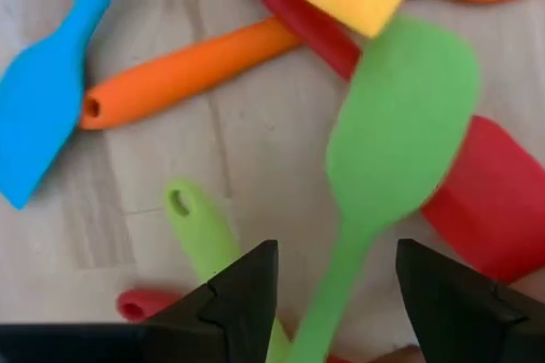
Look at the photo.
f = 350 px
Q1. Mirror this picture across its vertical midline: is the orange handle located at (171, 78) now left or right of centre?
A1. right

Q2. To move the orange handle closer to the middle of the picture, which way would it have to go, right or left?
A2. right

